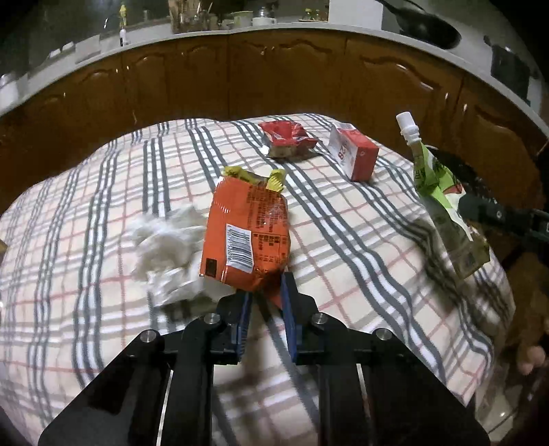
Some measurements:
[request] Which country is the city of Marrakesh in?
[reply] Marrakesh is in Morocco.
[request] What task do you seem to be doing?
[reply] Picking up and moving packaged items.
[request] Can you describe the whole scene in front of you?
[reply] I'm looking at a table with a striped, checked cloth, holding an orange-red packet in my black gripper. A crumpled white plastic bag, a red packet and a red box are on the table, and a bottle with a white cap is held by another dark gripper on the right. Brown wooden cabinets and a counter with kitchenware are in the background.
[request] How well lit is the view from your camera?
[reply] The tabletop is lit well enough to see clearly, while the wooden cabinets behind it look darker.
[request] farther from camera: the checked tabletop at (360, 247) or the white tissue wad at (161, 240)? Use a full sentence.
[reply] Of the two, the checked tabletop at (360, 247) and the white tissue wad at (161, 240), the farther is the checked tabletop.
